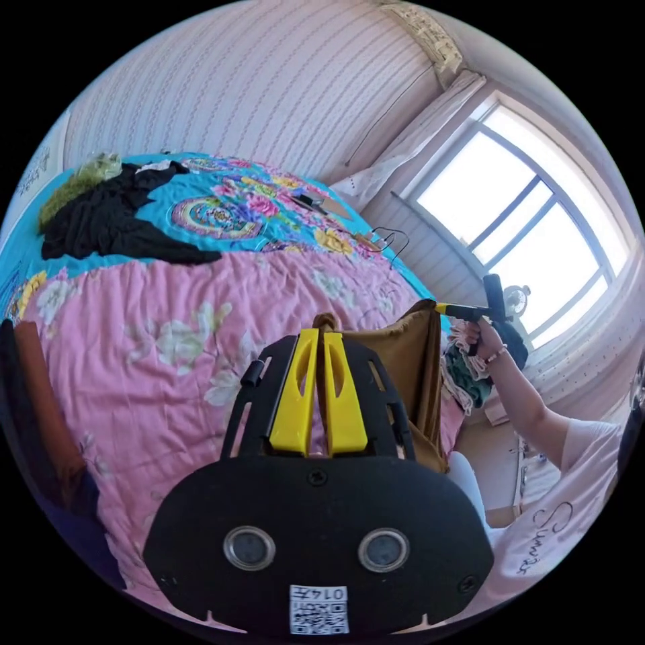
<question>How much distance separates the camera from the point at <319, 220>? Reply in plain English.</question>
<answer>Depth: 949 mm.</answer>
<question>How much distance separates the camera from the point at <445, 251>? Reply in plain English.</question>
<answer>Depth: 1546 mm.</answer>
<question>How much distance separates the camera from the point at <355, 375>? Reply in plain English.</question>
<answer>Depth: 87 mm.</answer>
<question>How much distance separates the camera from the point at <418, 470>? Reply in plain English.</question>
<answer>Depth: 46 mm.</answer>
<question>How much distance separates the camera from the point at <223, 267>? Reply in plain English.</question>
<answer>Depth: 431 mm.</answer>
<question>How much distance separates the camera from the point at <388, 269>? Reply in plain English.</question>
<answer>Depth: 1055 mm.</answer>
